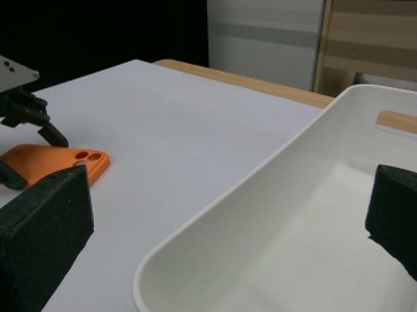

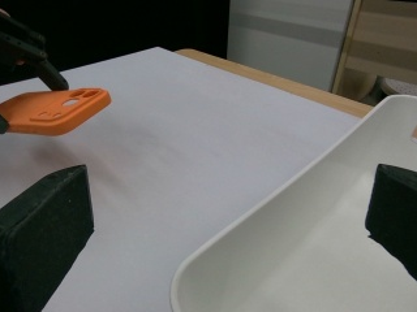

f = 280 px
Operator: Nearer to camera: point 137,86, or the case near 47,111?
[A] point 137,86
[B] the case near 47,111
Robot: [B]
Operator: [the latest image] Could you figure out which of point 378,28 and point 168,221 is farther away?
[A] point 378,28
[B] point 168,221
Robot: [A]
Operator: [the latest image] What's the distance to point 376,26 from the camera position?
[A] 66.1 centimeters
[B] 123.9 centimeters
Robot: [B]
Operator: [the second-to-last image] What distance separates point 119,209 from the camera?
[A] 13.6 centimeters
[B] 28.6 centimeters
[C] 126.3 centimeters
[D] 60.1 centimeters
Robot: [B]
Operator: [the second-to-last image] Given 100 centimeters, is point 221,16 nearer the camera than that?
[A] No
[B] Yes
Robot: [A]
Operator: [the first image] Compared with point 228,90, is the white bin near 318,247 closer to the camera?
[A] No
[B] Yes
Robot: [B]
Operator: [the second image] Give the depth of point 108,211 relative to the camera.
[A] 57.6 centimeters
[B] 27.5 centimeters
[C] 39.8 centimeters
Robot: [B]
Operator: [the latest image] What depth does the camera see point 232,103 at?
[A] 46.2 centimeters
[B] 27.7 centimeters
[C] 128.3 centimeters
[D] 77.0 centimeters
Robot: [A]
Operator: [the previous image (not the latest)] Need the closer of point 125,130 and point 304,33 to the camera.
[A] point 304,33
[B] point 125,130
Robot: [B]
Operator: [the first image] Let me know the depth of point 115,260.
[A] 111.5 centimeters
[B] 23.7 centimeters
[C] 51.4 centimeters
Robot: [B]
